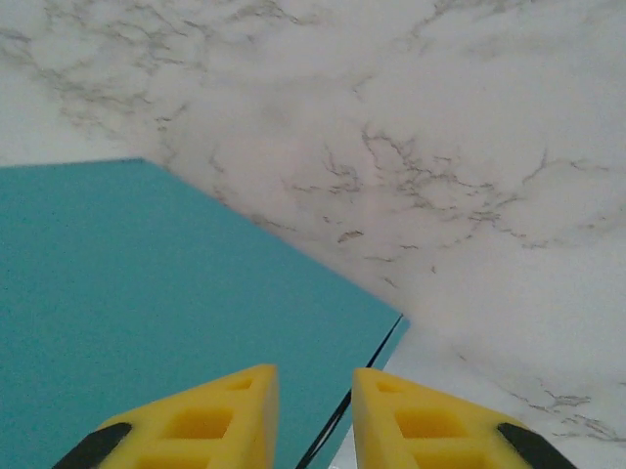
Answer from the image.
- the surface at (533,222) distance from viewpoint: 7.4 in.
- the surface at (179,236) distance from viewpoint: 7.8 in.
- nearer to lens (the surface at (218,58) / the surface at (232,415)): The surface at (232,415).
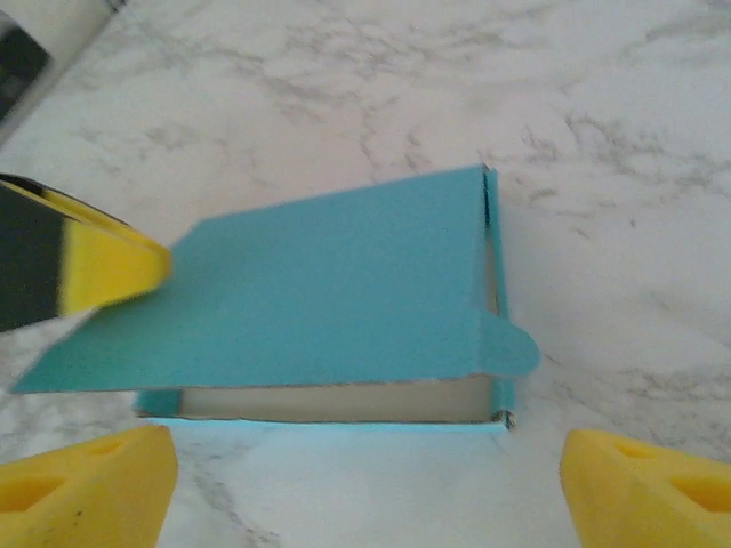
- the surface at (320,340) distance from viewpoint: 5.8 in.
- the surface at (402,126) distance from viewpoint: 12.7 in.
- nearer to lens (the surface at (410,174) / the surface at (185,182)): The surface at (410,174).
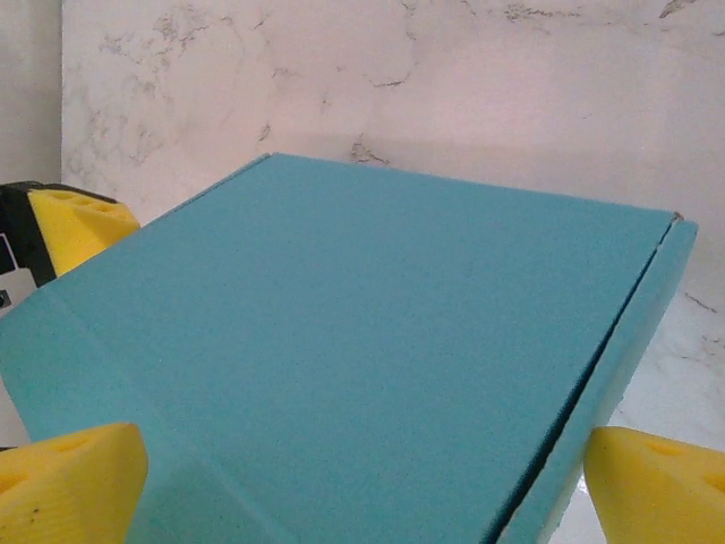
- the surface at (675,236) distance from viewpoint: 4.9 in.
- the surface at (583,224) distance from viewpoint: 5.4 in.
- nearer to lens (the surface at (620,503) / the surface at (18,101)): The surface at (620,503).
